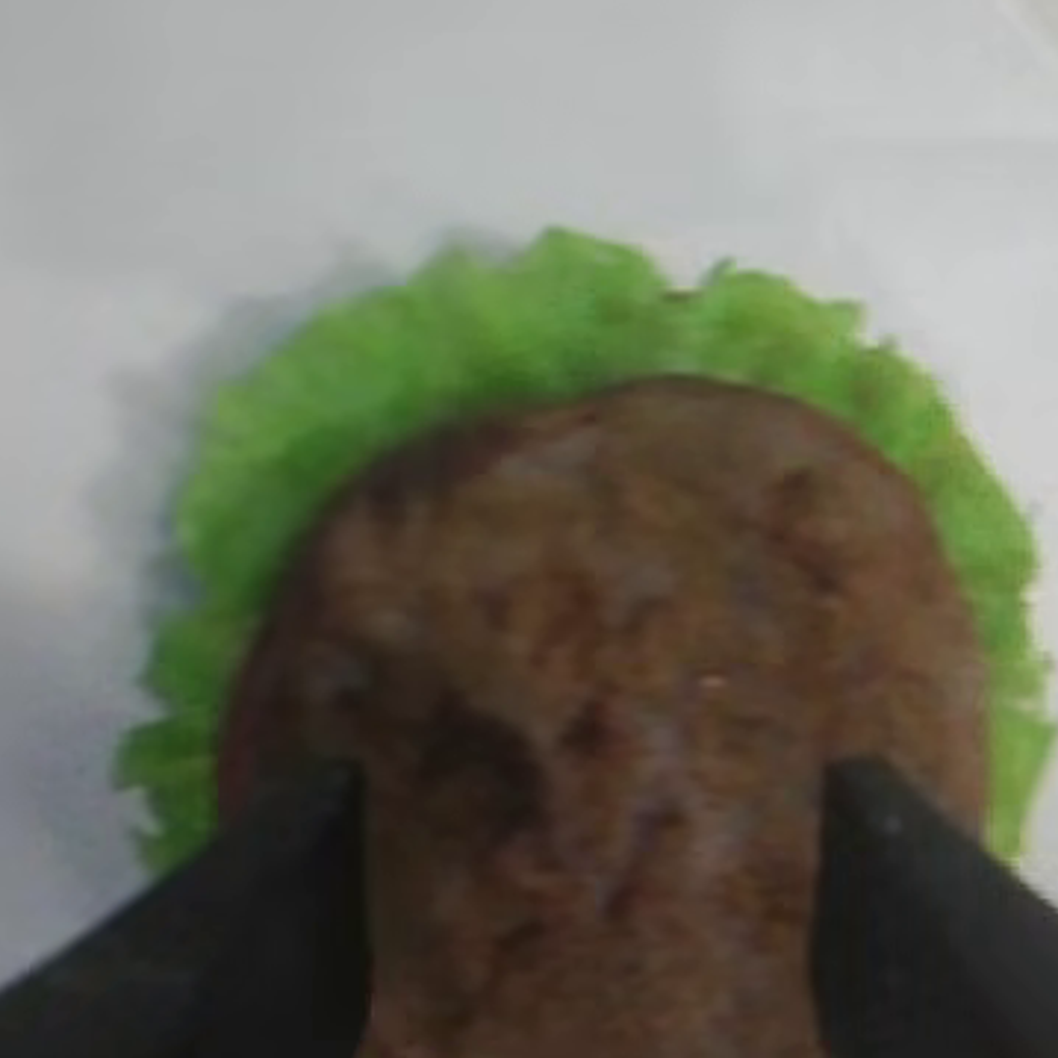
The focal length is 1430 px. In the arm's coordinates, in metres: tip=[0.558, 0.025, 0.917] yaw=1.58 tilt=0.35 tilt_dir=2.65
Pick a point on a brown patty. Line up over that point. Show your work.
Brown patty: at (590, 629)
Where the gripper would land: (542, 780)
Error right in the image ≈ 0.005 m
Error up in the image ≈ 0.017 m
Image right, in the arm's axes = (cos(yaw), sin(yaw)) = (cos(1.58), sin(1.58)) = (-0.009, 1.000)
Image up, in the arm's axes = (-sin(yaw), cos(yaw)) = (-1.000, -0.009)
Move = error right · image right + error up · image up = 0.005 · (-0.009, 1.000) + 0.017 · (-1.000, -0.009) = (-0.017, 0.005) m
New position = tip + move = (0.558, 0.025) + (-0.017, 0.005) = (0.541, 0.030) m
Distance to move = √((-0.017)² + 0.005²) = 0.018 m
Lined up before moving (within 0.02 m)? 0.018 < 0.02, so yes
